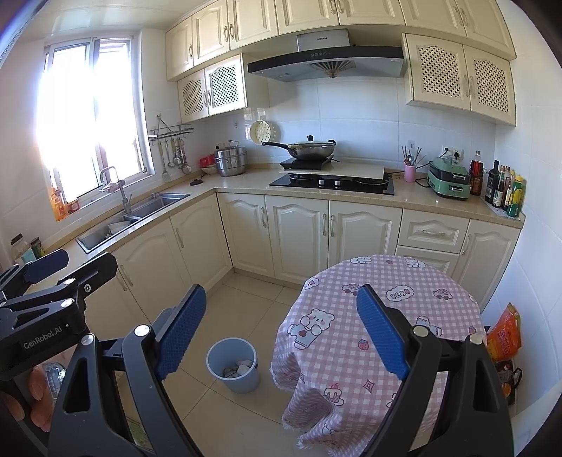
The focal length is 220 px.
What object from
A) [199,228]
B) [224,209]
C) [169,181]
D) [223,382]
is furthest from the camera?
[169,181]

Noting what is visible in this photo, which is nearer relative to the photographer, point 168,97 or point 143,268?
point 143,268

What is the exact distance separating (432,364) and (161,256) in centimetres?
129.7

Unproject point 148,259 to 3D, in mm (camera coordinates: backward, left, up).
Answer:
(-1022, 736, -171)

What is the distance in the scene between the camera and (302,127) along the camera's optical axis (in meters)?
1.512

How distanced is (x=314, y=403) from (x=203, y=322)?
1.167 metres

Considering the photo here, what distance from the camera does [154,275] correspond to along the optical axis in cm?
107.1

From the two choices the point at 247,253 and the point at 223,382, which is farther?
the point at 247,253

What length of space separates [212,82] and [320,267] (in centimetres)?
157.3

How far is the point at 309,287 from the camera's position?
0.615 meters

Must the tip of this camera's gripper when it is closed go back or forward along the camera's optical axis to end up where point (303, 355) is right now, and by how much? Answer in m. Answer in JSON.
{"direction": "forward", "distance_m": 0.270}

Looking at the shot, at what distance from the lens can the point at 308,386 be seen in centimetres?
35.1

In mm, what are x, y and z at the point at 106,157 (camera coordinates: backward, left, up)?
(-1144, 1305, 526)

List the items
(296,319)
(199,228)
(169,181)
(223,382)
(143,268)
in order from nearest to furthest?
1. (296,319)
2. (223,382)
3. (143,268)
4. (199,228)
5. (169,181)

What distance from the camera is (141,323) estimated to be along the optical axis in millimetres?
980

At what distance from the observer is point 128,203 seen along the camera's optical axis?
121.9 centimetres

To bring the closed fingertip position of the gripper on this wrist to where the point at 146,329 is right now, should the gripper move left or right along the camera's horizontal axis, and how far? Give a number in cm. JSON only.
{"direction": "left", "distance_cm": 6.0}

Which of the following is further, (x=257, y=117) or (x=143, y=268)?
(x=257, y=117)

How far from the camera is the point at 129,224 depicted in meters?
1.132

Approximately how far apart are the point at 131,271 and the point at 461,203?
1782 mm

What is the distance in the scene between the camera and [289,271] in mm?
1510

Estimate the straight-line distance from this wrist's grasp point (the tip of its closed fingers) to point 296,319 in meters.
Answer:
0.415

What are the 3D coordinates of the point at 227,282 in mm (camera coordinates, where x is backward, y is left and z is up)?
(-1725, 455, -454)

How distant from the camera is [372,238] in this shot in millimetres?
1102

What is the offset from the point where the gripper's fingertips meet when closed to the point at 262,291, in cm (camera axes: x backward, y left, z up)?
(-147.1, 14.6, -44.7)

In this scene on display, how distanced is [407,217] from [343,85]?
1001 millimetres

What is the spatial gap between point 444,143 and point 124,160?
238.5cm
